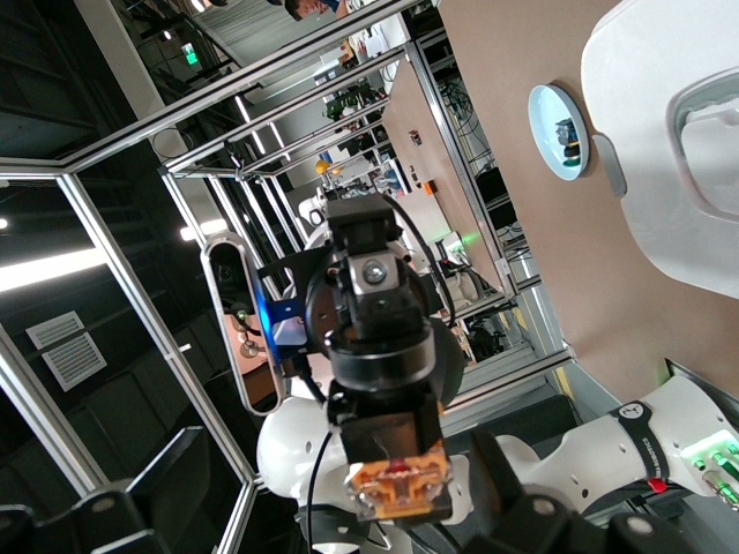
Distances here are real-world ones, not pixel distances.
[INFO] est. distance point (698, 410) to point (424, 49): 167.8 cm
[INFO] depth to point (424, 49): 186.2 cm
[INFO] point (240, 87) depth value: 123.5 cm
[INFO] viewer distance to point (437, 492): 16.8 cm
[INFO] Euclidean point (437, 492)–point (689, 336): 72.2 cm
